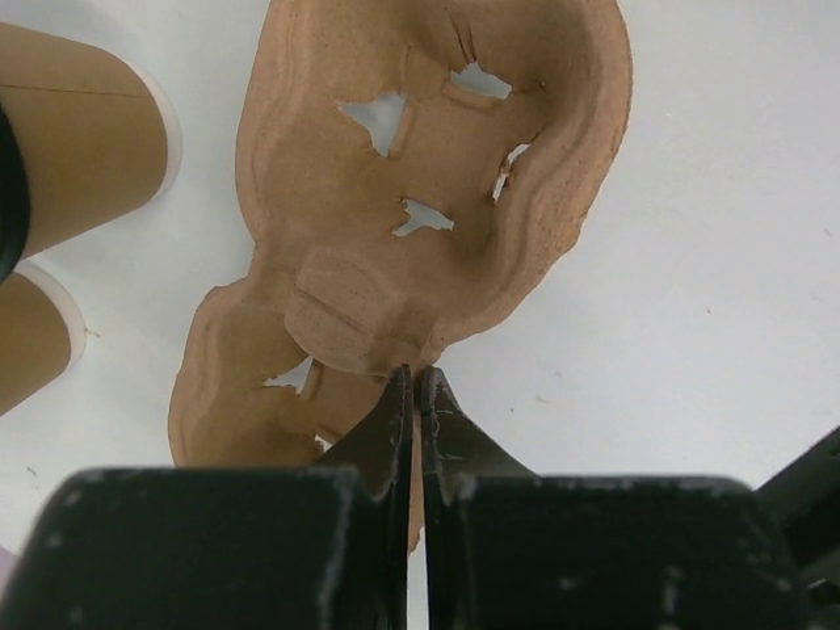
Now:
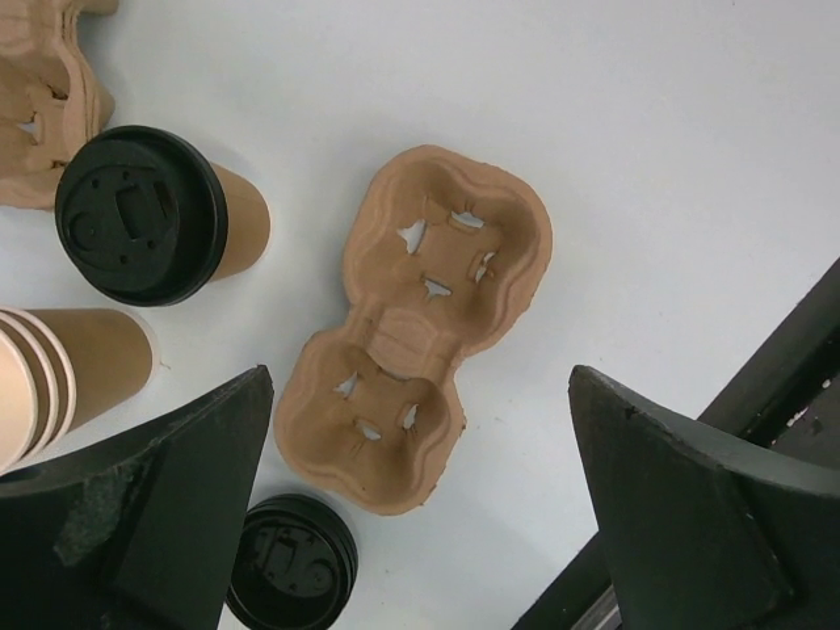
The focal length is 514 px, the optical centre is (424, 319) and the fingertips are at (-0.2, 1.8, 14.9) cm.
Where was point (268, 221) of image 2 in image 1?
[158, 120]
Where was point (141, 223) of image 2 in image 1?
out of view
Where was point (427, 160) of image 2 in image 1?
out of view
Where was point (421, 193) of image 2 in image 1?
[393, 38]
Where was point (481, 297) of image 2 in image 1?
[497, 229]
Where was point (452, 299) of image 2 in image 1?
[450, 237]
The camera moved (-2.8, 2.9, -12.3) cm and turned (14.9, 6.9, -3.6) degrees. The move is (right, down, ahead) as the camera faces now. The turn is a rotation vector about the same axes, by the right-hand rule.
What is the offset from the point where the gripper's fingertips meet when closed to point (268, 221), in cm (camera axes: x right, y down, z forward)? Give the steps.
In image 1: (158, 120)
Lens distortion: small
Without the rotation = (158, 120) rotated by (-14.9, -6.9, 3.6) degrees = (105, 237)
Shift in x = 105 - 268 = -163 px
Pixels from centre = 105 - 424 = -319 px
Depth = (focal length * move right - pixels from centre * move ahead) / shift = (514 * (-2.8) - (-319) * (-12.3)) / (-163) = (-1439.2 - 3923.7) / (-163) = -5362.9 / (-163) = 32.9 cm
Right of the camera = (x - centre x) * depth / focal length = (268 - 424) * 32.9 / 514 = -10.0 cm
Down from the camera = (y - centre y) * depth / focal length = (221 - 319) * 32.9 / 514 = -6.3 cm
From the fingertips = (right, down, depth) - fingertips = (-10.0, -6.3, 32.9) - (-0.2, 1.8, 14.9) = (-9.8, -8.1, 18.0) cm
Between the fingers? no
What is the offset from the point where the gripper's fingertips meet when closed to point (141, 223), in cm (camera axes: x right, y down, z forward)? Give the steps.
In image 1: out of view, so can't triangulate
Depth: about 24.2 cm
Right of the camera: about -13.5 cm
Down from the camera: about -4.5 cm
From the fingertips = (right, down, depth) - fingertips = (-13.5, -4.5, 24.2) - (-0.2, 1.8, 14.9) = (-13.3, -6.3, 9.3) cm
Between the fingers? no
